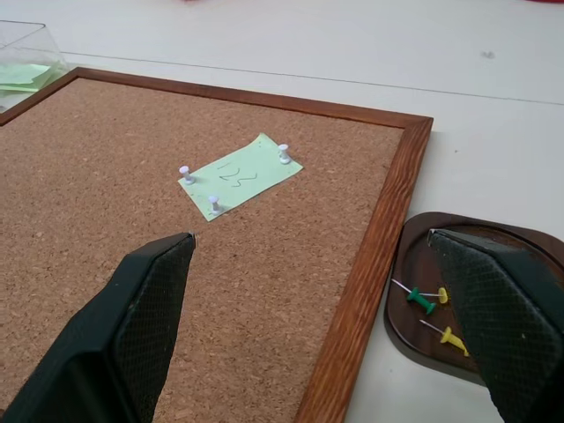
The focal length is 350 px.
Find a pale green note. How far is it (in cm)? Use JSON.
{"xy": [238, 176], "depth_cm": 24.2}
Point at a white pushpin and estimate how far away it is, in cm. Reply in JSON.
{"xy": [185, 171], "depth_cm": 23.5}
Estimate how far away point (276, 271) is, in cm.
18.7
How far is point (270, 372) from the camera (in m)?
0.151
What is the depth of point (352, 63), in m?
0.362
